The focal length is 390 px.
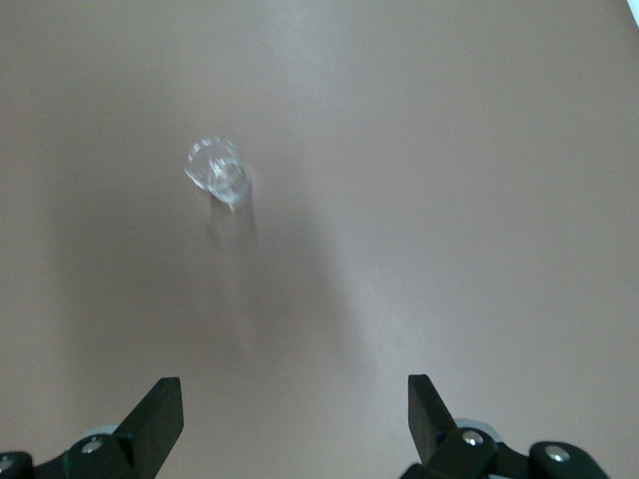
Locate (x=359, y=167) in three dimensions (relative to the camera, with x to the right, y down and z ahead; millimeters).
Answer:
(40, -79, 411)

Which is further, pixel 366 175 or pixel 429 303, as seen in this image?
pixel 366 175

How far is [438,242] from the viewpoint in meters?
0.39

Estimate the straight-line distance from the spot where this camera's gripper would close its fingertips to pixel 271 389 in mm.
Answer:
231

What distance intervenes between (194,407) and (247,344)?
0.08m

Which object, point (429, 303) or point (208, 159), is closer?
point (429, 303)

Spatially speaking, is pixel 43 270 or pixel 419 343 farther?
pixel 43 270

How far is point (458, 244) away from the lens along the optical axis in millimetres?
392

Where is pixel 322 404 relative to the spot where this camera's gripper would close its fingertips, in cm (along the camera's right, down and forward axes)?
(1.2, 9.8, 20.7)

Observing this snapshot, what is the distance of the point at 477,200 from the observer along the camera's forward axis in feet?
1.31

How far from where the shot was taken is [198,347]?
0.39m

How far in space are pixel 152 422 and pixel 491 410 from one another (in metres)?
0.34

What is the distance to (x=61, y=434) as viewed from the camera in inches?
14.81

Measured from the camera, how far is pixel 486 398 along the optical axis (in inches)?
14.36

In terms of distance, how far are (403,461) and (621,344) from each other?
23.7 cm

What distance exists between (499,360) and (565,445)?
301 millimetres

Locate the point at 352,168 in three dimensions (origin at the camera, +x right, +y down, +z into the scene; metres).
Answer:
(0.033, -0.078, 0.412)

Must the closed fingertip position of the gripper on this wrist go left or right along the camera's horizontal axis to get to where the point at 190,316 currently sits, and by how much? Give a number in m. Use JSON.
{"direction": "left", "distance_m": 0.123}

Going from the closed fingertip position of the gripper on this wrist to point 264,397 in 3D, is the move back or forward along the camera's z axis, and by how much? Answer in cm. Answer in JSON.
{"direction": "forward", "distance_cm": 21.0}

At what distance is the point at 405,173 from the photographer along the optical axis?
40.8 cm

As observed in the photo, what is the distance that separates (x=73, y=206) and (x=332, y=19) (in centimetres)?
35.9

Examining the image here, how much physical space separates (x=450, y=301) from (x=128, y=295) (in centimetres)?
32.8

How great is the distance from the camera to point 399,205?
0.40 meters

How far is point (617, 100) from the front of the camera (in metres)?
0.41

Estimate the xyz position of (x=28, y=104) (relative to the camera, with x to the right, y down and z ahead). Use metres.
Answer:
(-0.339, -0.158, 0.442)
